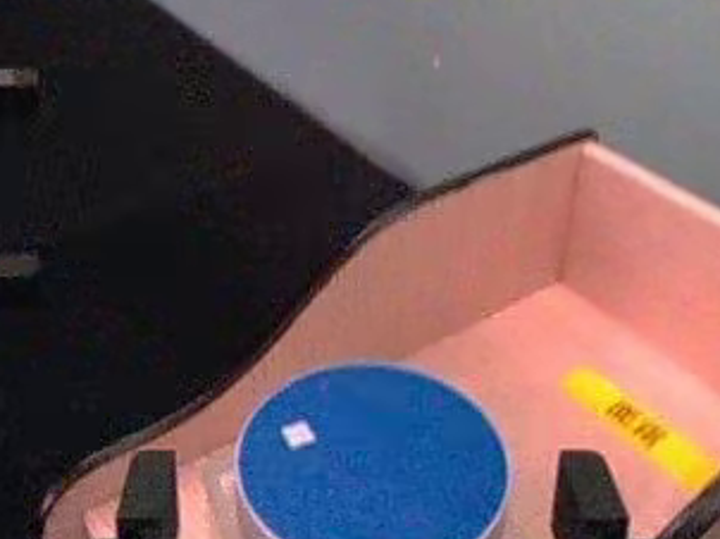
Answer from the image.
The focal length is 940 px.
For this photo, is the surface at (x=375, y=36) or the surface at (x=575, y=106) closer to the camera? The surface at (x=575, y=106)
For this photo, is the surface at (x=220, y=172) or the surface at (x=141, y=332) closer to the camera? The surface at (x=141, y=332)
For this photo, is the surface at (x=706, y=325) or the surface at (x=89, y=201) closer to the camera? The surface at (x=706, y=325)
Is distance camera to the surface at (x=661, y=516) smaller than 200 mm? No
